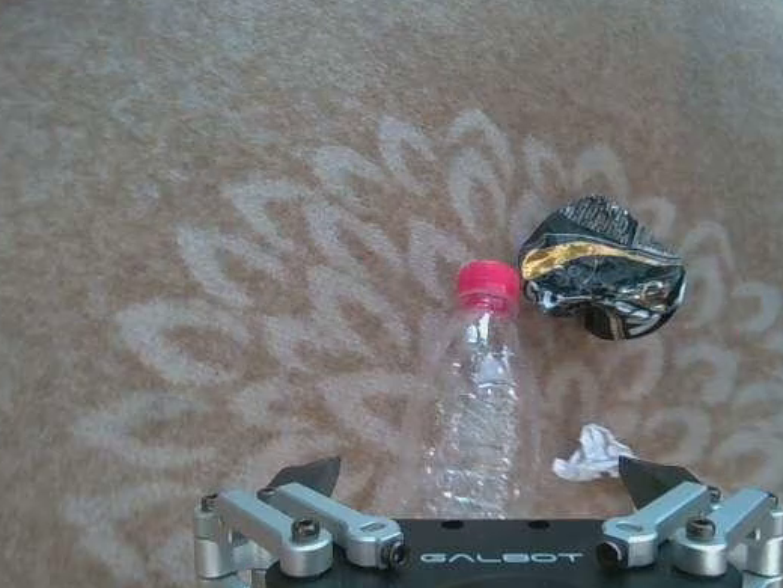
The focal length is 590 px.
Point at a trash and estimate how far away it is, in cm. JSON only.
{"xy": [595, 264], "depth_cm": 34.0}
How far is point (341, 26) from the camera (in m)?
0.380
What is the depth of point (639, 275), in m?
0.339
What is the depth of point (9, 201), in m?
0.274
